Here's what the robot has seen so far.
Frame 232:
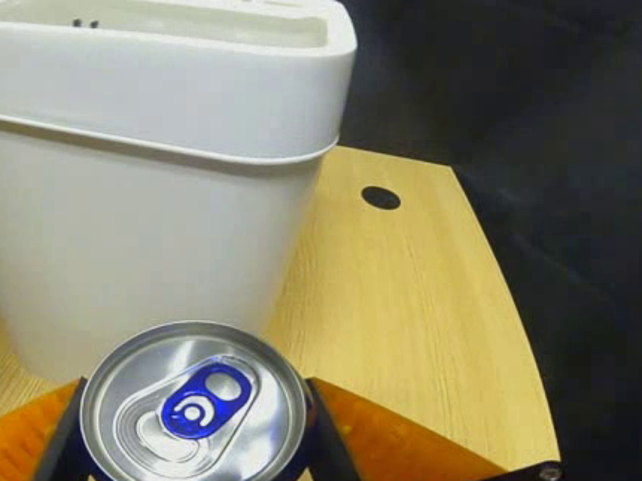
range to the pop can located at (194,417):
11.4 cm
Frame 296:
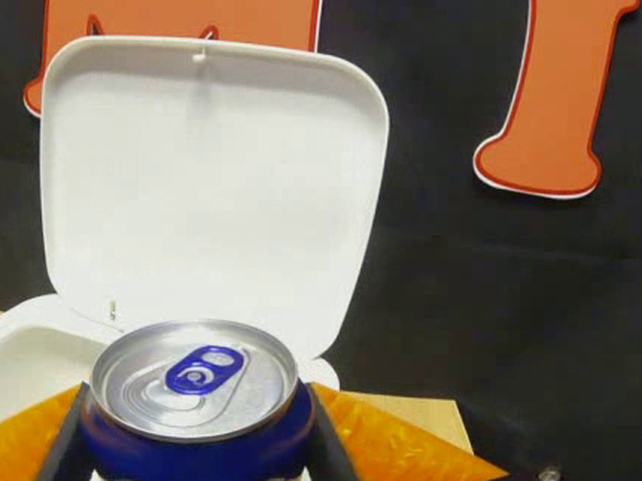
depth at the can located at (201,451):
10.0 cm
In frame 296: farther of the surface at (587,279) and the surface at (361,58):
the surface at (587,279)
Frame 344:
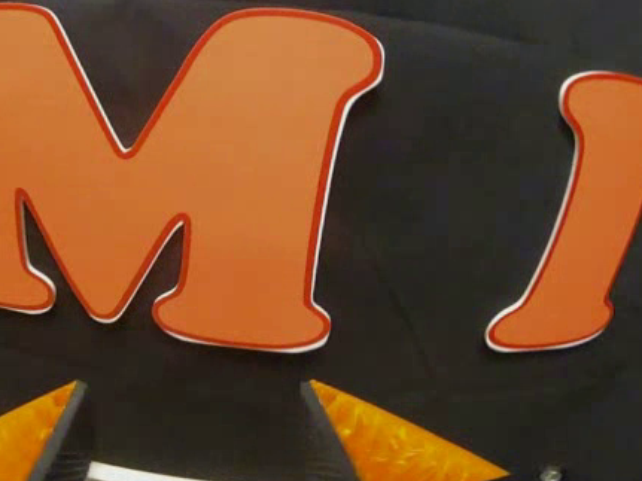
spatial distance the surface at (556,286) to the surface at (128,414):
36.5 cm
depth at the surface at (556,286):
35.2 cm
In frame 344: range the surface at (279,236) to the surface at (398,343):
13.0 cm
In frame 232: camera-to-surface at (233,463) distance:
10.9 cm
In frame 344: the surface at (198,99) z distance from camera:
28.0 cm
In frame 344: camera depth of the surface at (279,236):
31.7 cm
